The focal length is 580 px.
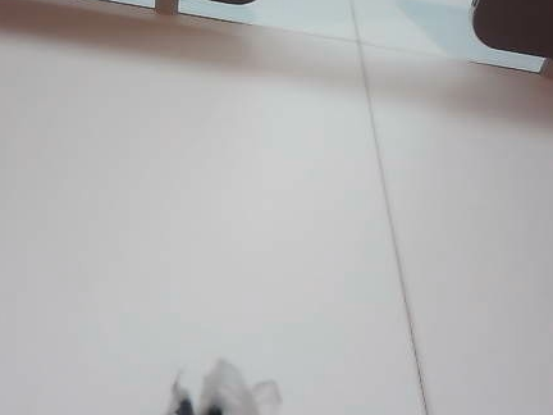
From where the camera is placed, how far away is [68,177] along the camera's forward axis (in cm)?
34.7

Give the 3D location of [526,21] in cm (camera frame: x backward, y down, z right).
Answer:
(-56.6, -17.9, 24.0)

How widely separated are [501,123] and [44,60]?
1.257 ft

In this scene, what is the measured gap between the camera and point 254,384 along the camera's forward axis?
253 mm

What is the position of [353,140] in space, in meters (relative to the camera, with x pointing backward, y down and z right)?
(-0.438, -0.051, 0.058)

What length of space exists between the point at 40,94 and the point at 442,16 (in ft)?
1.65

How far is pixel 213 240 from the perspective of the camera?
0.32 m

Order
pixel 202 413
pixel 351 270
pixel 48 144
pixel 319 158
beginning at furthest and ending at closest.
pixel 319 158 → pixel 48 144 → pixel 351 270 → pixel 202 413

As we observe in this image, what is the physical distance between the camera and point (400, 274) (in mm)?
326

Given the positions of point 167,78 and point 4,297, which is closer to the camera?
point 4,297

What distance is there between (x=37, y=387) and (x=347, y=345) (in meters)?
0.14

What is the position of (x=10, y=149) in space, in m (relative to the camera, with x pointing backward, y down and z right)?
(-0.360, -0.037, -0.167)

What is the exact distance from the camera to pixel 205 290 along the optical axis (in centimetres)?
29.2

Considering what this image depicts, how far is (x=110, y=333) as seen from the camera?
0.859ft

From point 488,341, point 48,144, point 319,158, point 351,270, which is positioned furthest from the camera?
point 319,158

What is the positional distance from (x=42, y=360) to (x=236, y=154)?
19.5 cm

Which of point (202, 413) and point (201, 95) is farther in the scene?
point (201, 95)

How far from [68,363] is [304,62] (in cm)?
37.6

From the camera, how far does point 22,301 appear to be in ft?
0.88

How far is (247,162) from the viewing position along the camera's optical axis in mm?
391

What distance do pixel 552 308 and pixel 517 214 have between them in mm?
85

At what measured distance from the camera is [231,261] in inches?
12.25

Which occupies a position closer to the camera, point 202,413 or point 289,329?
point 202,413
